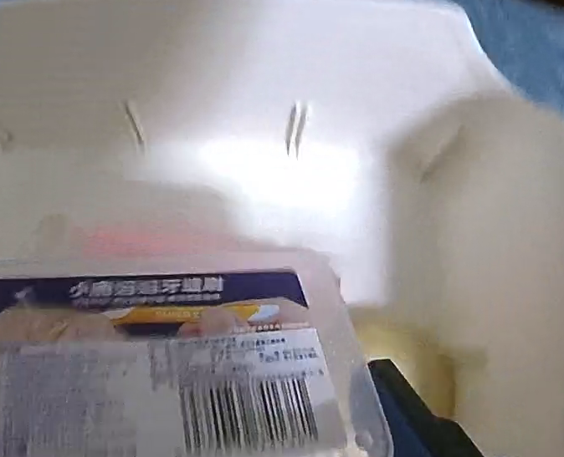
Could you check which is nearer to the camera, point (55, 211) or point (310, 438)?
point (310, 438)
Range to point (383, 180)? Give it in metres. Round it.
0.19m
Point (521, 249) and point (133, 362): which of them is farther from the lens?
point (521, 249)
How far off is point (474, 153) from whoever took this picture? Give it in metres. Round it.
0.16m
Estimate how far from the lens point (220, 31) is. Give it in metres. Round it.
0.13m
